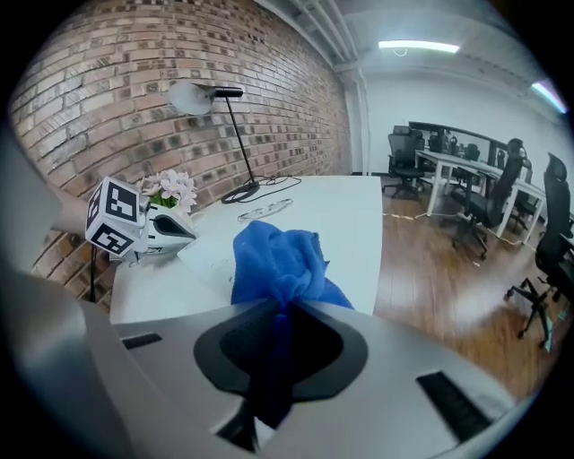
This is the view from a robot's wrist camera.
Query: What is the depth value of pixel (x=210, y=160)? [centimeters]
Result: 50.2 centimeters or so.
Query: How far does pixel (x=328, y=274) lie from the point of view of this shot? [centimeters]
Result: Somewhere near 15.3 centimeters.
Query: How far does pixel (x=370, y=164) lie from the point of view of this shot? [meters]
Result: The camera is 2.723 meters from pixel (x=370, y=164).
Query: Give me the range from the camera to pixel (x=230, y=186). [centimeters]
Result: Roughly 60.8 centimeters from the viewpoint.
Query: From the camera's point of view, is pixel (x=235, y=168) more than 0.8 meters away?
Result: No
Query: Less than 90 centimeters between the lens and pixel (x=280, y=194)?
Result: Yes
